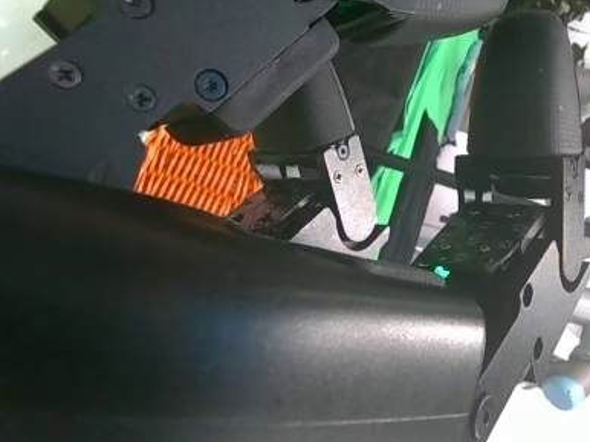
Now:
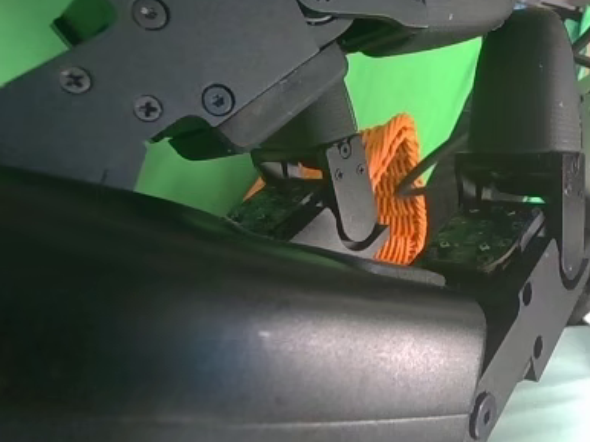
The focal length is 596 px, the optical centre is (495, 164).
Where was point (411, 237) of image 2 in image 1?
hidden
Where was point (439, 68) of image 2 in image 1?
out of view
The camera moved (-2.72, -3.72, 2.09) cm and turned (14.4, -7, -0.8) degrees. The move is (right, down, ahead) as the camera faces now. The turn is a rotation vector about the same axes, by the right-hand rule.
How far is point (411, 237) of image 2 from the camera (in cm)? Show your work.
Same point in image 1: hidden, so can't triangulate
Estimated depth ≈ 52.2 cm
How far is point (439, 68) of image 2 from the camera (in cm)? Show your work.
Same point in image 1: out of view, so can't triangulate
Estimated depth ≈ 69.6 cm
